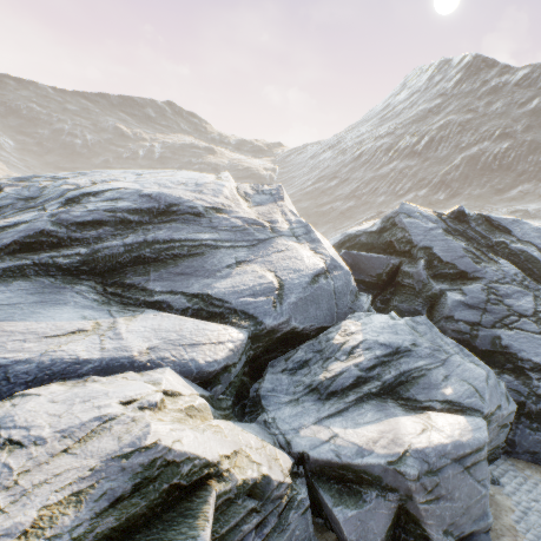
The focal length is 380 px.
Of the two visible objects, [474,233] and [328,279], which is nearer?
[328,279]

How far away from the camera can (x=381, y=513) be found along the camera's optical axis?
7.15 meters

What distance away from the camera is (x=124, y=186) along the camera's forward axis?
15575 millimetres

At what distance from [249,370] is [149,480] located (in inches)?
245

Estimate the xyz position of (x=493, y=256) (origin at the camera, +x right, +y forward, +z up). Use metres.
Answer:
(9.51, 15.40, 0.58)

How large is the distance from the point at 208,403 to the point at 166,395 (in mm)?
1321

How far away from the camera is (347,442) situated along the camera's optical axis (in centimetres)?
807

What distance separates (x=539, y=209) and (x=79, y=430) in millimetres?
62507

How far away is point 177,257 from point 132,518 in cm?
923

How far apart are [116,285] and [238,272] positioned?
3786mm

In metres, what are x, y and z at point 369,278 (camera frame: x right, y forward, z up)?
(4.64, 17.21, -0.42)

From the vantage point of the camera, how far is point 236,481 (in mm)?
6063

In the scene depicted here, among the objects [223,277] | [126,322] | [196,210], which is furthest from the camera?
[196,210]

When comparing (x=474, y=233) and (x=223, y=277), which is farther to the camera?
(x=474, y=233)

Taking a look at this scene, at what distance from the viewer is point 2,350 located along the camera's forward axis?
8235mm

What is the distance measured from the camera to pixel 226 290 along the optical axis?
1158cm

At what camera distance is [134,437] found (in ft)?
17.1

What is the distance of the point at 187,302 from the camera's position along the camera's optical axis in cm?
1127

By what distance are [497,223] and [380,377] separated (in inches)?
450

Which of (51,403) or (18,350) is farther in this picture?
(18,350)

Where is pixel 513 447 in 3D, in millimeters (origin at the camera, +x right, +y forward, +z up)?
(7618, 10872, -5550)

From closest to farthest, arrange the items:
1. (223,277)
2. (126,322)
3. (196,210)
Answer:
1. (126,322)
2. (223,277)
3. (196,210)

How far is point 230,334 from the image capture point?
9.62 m
